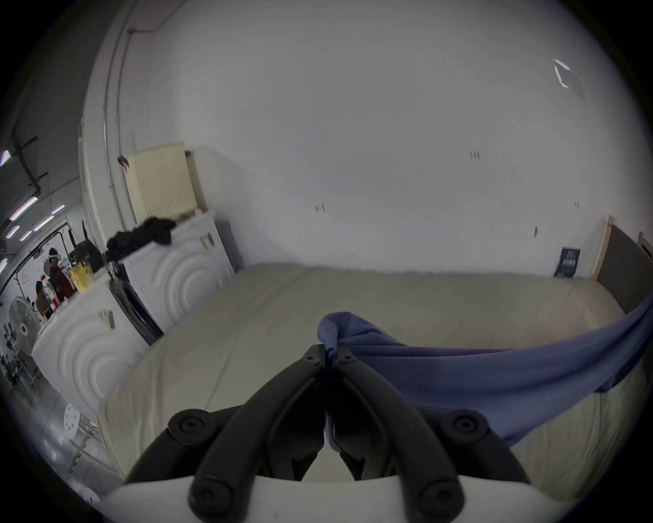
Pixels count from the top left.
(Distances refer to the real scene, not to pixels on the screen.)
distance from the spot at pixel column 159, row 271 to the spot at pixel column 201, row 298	28.0 centimetres
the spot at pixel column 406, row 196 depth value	66.9 centimetres
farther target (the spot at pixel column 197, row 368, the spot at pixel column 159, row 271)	The spot at pixel column 159, row 271
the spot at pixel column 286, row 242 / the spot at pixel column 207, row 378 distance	74.1 centimetres
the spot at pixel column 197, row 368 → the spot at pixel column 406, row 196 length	92.9 centimetres
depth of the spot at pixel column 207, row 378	41.5 centimetres
